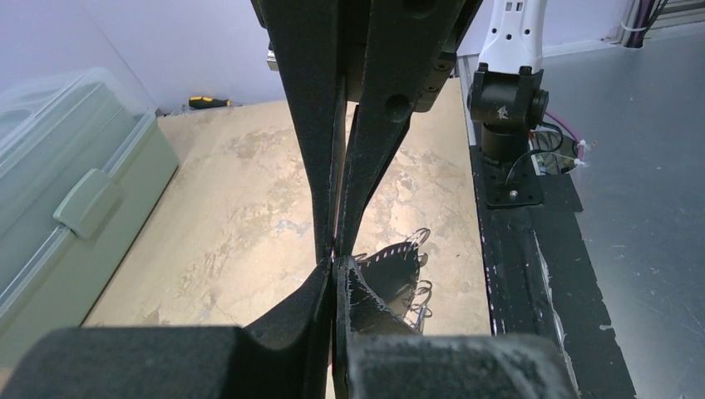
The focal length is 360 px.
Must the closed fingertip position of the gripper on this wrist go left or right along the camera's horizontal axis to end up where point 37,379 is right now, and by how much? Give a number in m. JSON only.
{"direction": "left", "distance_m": 0.019}

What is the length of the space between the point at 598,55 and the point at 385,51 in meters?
0.721

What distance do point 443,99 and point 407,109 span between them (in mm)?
590

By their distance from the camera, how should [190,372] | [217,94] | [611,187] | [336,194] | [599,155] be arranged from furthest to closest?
[217,94] → [599,155] → [611,187] → [336,194] → [190,372]

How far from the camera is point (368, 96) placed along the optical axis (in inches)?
4.12

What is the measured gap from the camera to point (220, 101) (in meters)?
0.855

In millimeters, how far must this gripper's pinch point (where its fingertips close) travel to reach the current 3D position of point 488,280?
316

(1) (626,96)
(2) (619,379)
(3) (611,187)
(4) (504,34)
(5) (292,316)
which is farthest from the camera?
(1) (626,96)

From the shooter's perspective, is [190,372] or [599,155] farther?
[599,155]

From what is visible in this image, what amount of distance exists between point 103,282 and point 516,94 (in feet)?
2.038

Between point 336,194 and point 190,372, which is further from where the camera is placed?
point 336,194

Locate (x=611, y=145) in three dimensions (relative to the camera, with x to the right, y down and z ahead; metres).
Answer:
(0.354, -0.081, 0.494)

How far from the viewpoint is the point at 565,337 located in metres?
0.351

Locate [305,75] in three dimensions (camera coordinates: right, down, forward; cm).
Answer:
(-1.5, -3.7, 10.2)

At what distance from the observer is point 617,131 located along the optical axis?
507 millimetres

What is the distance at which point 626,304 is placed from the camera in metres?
0.358

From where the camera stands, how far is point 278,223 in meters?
0.545

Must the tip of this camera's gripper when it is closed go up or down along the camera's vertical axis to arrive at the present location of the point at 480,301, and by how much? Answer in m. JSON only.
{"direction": "down", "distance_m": 0.087}

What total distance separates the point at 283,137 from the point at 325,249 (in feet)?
1.898

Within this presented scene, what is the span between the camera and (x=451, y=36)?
12.3 cm

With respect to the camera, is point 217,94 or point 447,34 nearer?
point 447,34

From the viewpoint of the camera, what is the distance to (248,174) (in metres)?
0.637

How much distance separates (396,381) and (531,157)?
54.3cm

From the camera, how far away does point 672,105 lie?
51.6cm

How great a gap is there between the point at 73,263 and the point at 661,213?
0.745 meters

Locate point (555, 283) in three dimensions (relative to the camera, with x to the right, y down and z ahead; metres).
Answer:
(0.216, 0.089, 0.387)

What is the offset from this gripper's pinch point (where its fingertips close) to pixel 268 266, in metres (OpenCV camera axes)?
(-0.116, 0.064, 0.347)
